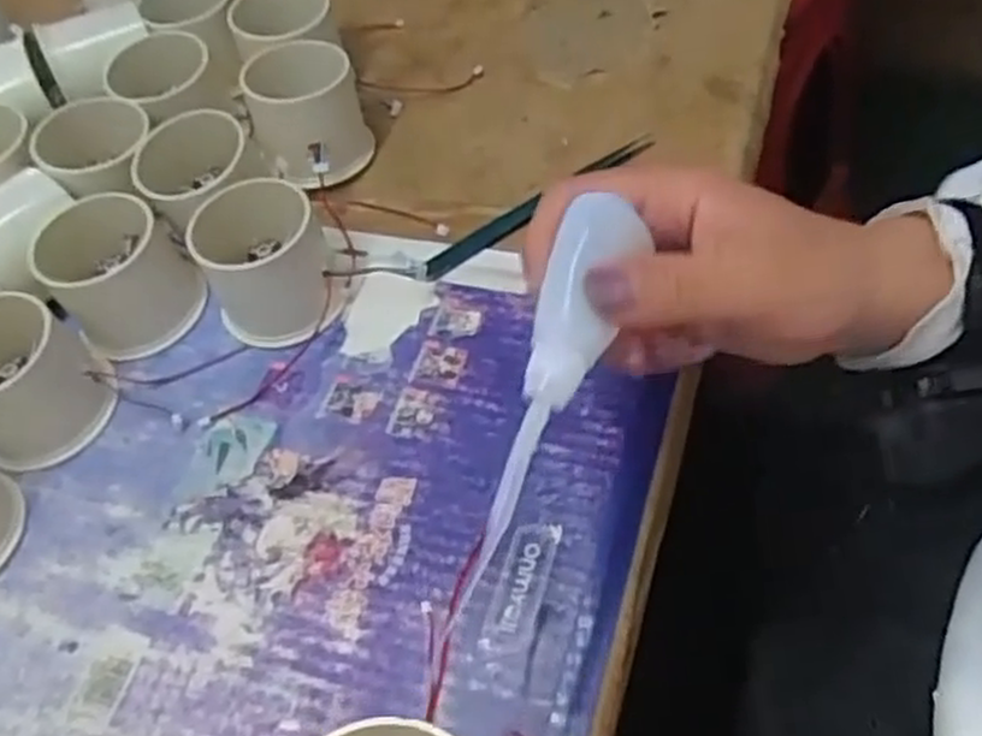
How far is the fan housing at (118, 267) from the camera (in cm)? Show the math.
Endpoints: (62, 210), (175, 342)
Real size ≈ 7.4 cm
Size in pixels = √((175 − 62)² + (342 − 210)²) = 174 px
Focal length ≈ 930 px
Depth = focal length × real size / size in pixels = 930 × 7.4 / 174 = 39.6 cm
